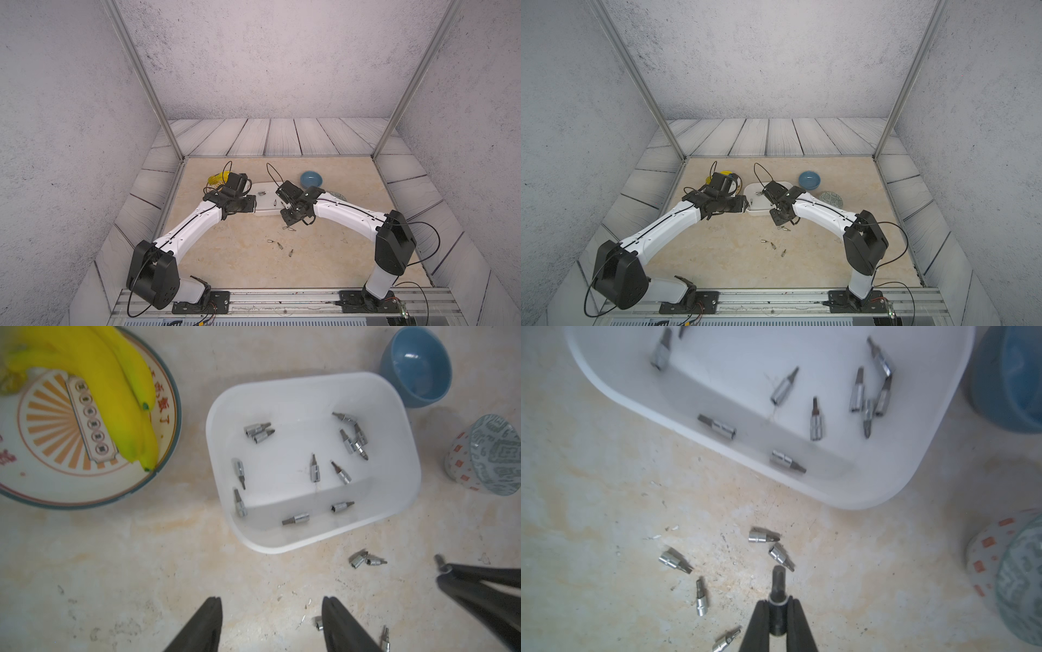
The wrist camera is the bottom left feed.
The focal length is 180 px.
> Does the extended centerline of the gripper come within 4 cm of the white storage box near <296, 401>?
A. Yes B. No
B
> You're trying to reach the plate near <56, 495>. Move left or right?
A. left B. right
A
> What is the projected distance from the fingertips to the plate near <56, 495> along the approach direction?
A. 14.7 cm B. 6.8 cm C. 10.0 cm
C
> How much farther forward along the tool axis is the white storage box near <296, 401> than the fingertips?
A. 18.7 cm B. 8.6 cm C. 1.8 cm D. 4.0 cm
A
